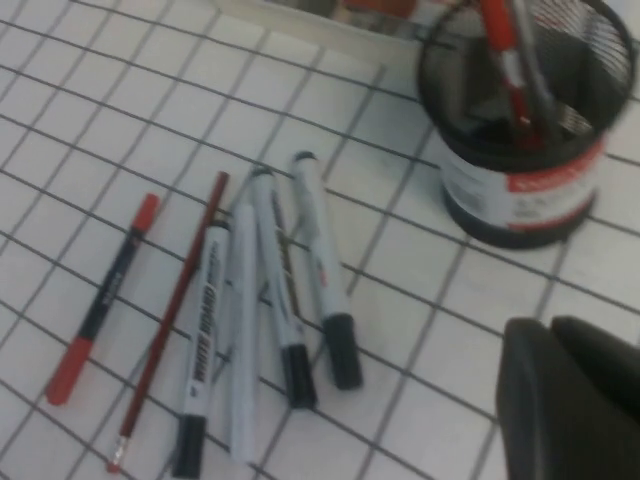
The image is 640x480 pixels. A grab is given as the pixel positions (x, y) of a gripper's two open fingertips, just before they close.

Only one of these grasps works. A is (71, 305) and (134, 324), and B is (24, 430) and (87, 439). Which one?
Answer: A

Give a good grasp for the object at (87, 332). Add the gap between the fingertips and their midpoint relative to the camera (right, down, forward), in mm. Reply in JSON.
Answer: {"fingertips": [[90, 291], [130, 303]], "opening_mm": 32, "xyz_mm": [-127, 32, 382]}

